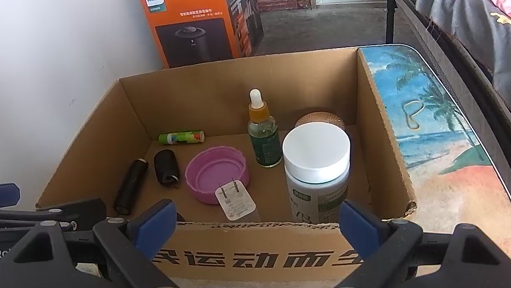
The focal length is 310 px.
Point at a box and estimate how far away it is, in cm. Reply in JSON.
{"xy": [209, 21], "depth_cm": 128.6}
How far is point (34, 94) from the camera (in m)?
0.826
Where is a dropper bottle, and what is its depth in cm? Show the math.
Position in the image: (262, 128)
Edges: (248, 132), (276, 124)
Apparent size = sqrt((276 - 248)**2 + (132 - 124)**2) = 29 px
Actual size ~ 3.2 cm
Distance = focal length * actual size / apparent size = 310 * 3.2 / 29 = 34.2 cm
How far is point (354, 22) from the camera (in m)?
1.674
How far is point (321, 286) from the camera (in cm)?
24.7
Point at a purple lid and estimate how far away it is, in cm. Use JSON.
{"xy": [214, 167], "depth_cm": 37.6}
